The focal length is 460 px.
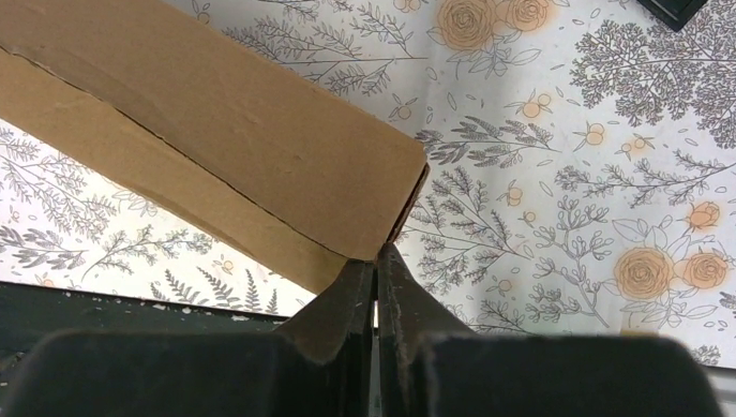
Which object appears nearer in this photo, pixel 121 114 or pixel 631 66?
pixel 121 114

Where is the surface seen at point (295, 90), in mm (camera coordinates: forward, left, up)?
(162, 25, 41)

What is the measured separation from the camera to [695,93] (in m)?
0.300

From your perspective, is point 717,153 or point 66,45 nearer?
point 66,45

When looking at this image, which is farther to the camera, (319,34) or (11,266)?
(11,266)

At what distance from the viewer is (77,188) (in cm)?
39.3

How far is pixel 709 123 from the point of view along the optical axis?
0.302 meters

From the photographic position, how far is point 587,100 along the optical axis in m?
0.313

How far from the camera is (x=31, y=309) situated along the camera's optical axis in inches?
16.60

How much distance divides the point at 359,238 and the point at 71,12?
0.419ft

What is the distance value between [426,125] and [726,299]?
0.804 feet

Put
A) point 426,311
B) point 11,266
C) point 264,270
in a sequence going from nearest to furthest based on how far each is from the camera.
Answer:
1. point 426,311
2. point 264,270
3. point 11,266

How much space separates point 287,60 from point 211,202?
0.221 metres

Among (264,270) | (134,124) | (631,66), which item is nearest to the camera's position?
(134,124)

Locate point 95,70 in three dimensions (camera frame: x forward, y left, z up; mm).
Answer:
(153, 90, 46)

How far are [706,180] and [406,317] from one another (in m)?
0.319

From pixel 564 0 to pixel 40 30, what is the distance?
29.6 cm

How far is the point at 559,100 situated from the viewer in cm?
31.6

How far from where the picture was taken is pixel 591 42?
30.6 cm

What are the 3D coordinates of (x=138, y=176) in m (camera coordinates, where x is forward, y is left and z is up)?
(0.157, 0.077, 0.011)

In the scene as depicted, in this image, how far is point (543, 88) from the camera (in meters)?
0.316

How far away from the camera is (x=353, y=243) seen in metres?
0.143

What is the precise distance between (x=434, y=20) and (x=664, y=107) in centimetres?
16.8
